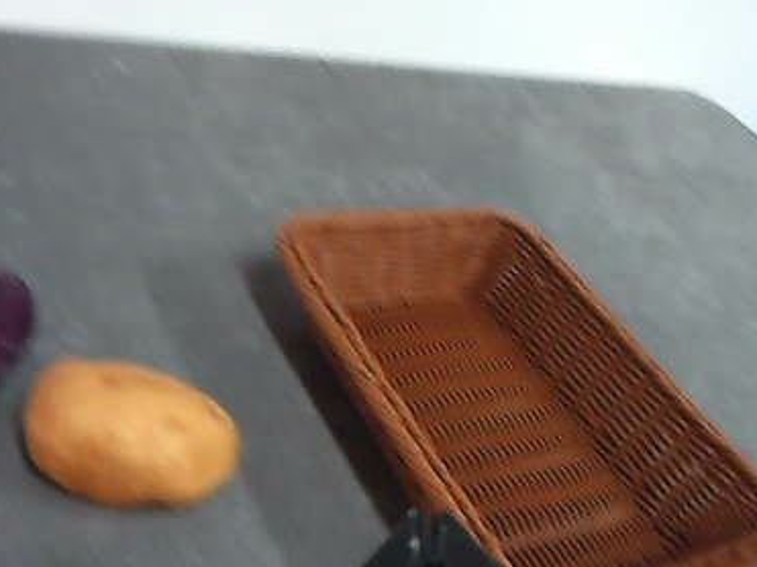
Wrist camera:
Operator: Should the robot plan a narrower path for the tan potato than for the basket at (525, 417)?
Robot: Yes
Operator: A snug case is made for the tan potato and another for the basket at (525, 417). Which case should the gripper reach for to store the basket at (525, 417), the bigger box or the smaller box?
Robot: The bigger box
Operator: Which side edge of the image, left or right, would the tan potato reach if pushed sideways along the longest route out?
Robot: Right
